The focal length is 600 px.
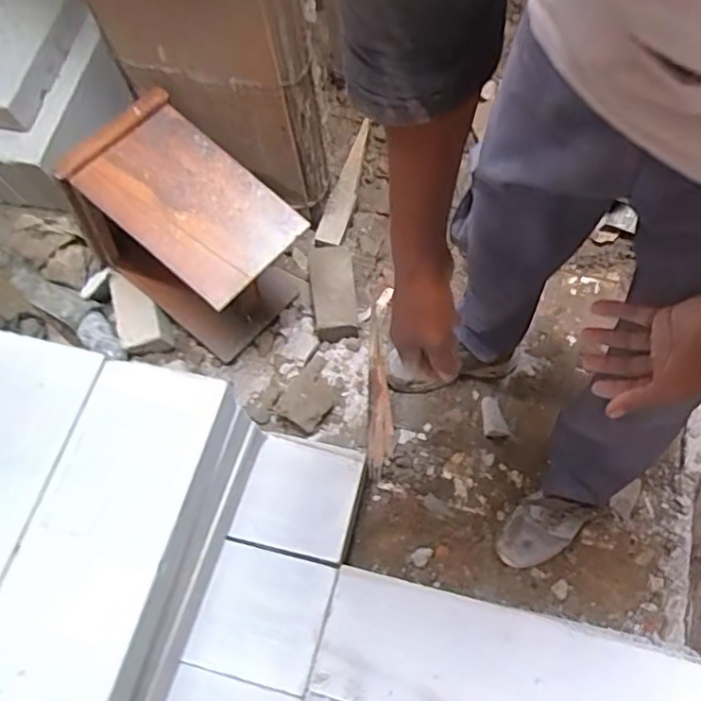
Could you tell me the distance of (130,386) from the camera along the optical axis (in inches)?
36.59

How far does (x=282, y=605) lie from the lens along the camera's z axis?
972mm

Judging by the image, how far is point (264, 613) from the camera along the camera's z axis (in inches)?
38.16

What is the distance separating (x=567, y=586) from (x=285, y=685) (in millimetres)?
530

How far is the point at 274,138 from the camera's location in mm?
1155

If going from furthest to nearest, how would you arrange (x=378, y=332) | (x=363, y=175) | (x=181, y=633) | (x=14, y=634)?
(x=363, y=175) → (x=378, y=332) → (x=181, y=633) → (x=14, y=634)

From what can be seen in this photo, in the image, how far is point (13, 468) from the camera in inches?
33.90

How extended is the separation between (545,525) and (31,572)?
0.817 metres

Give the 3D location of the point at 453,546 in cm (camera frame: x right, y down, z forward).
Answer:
(19.8, 37.3, 111.4)

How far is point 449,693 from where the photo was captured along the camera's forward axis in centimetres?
87.9

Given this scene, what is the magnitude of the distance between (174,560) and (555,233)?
0.668 metres

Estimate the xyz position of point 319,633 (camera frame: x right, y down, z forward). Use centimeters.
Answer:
(-4.7, 45.1, 93.7)

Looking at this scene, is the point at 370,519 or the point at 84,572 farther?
the point at 370,519

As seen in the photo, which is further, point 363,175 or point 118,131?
point 363,175

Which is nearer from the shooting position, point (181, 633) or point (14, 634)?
point (14, 634)

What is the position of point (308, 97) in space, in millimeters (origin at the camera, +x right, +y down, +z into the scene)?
(-73, -456, 1129)

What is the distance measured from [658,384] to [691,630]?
2.352 ft

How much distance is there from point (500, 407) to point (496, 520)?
223 mm

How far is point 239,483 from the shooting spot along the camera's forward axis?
1027 mm

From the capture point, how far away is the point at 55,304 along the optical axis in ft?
4.654

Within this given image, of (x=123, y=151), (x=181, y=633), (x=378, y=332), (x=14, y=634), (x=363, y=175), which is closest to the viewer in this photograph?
(x=14, y=634)

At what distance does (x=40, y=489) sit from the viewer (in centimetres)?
85.4

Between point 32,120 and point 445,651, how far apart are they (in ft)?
4.450
